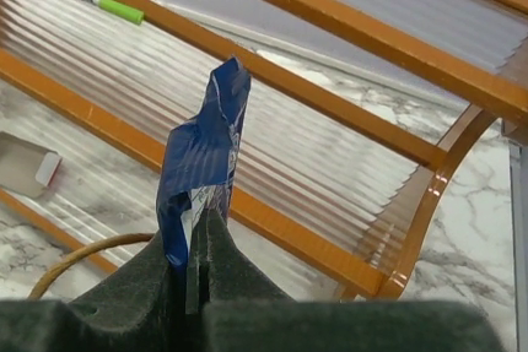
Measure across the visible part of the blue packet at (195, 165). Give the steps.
Real size ≈ 2.0 cm
Endpoints: (164, 160), (233, 172)
Apparent size = √((233 − 164)² + (172 − 160)²) = 70 px
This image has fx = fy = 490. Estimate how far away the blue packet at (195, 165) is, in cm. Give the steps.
Depth = focal length × real size ÷ apparent size = 490 × 2.0 ÷ 70 = 14.0 cm
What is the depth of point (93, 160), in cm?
51.1
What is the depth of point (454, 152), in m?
0.321
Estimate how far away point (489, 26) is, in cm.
25.5
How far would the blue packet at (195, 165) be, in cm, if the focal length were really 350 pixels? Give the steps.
Depth = focal length × real size ÷ apparent size = 350 × 2.0 ÷ 70 = 10.0 cm
